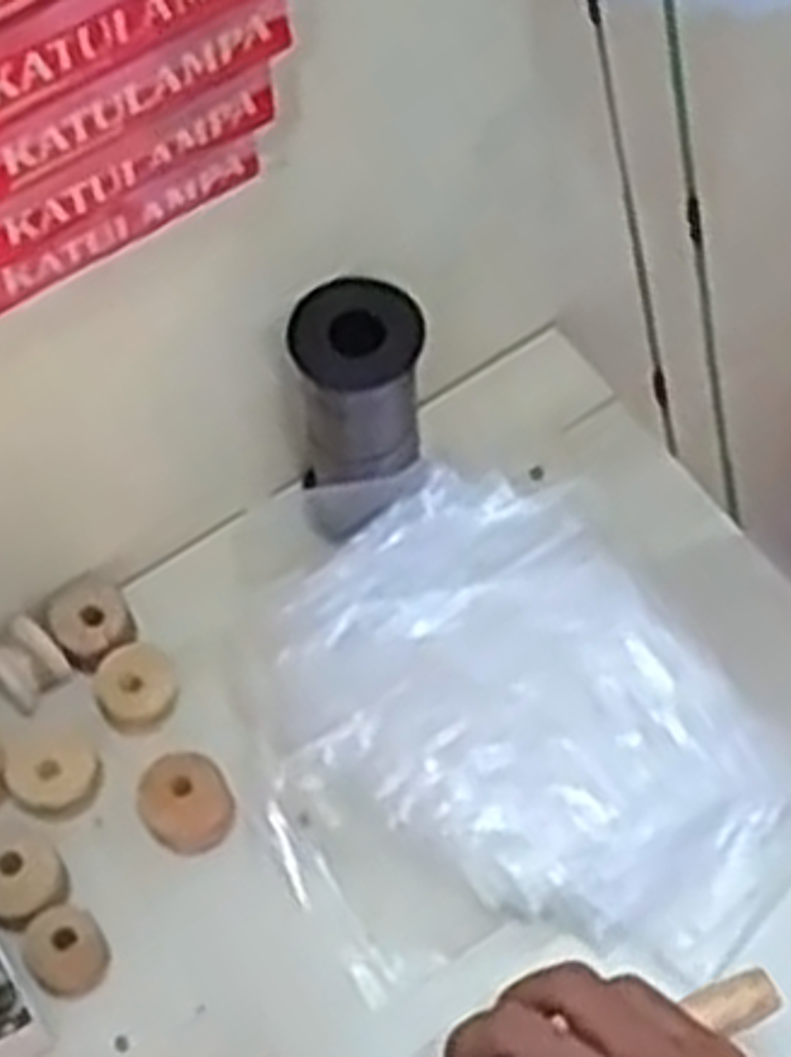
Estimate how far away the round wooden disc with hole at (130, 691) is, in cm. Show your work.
Opposite edges: (136, 641), (136, 731)
True size ~ 3.5 cm
Apparent size = 731 - 641 = 90 px
Focal length ~ 1850 px
Depth = focal length * true size / apparent size = 1850 * 3.5 / 90 = 71.9 cm
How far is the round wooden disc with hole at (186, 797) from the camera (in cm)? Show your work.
Opposite edges: (186, 751), (186, 855)
True size ~ 4.0 cm
Apparent size = 855 - 751 = 104 px
Depth = focal length * true size / apparent size = 1850 * 4.0 / 104 = 71.2 cm
